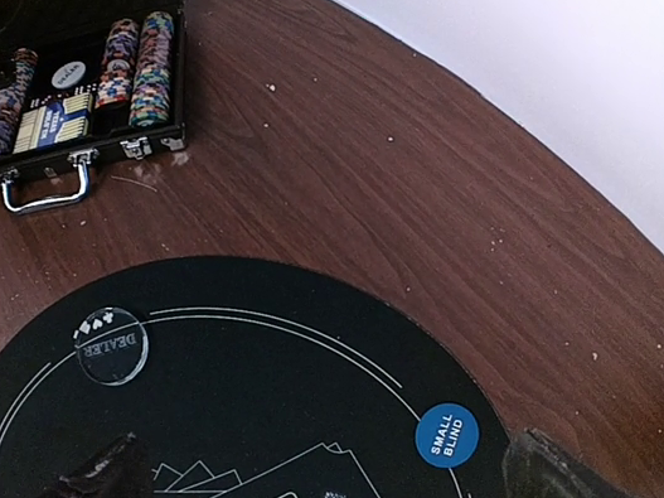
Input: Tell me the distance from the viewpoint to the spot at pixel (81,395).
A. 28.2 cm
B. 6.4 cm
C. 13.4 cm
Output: A
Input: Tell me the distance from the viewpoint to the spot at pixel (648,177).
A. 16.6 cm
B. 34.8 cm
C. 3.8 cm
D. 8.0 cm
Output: B
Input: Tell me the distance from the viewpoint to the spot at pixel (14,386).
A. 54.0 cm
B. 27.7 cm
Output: B
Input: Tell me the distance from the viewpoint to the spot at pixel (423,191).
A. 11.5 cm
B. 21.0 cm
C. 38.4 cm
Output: C
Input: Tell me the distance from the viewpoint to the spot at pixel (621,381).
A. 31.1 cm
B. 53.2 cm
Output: A
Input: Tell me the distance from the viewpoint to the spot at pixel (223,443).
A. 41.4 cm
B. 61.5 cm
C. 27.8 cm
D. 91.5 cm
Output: C
